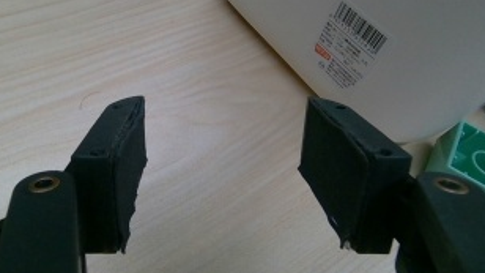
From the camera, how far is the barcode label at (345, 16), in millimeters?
Close to 141 mm.

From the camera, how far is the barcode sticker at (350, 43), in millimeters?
Close to 145 mm.

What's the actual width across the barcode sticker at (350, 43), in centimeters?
My estimate is 2.6 cm.

